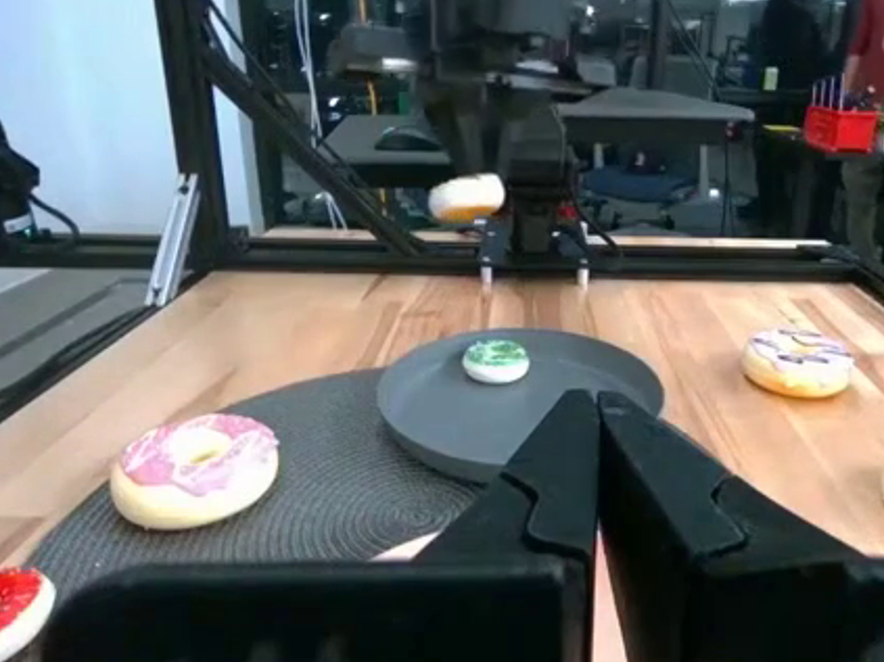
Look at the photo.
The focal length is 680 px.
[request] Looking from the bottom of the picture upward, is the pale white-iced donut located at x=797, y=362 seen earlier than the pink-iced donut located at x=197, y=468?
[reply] no
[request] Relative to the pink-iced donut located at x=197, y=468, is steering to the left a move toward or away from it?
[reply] toward
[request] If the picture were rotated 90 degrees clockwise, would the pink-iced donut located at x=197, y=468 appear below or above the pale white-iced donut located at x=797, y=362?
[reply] above
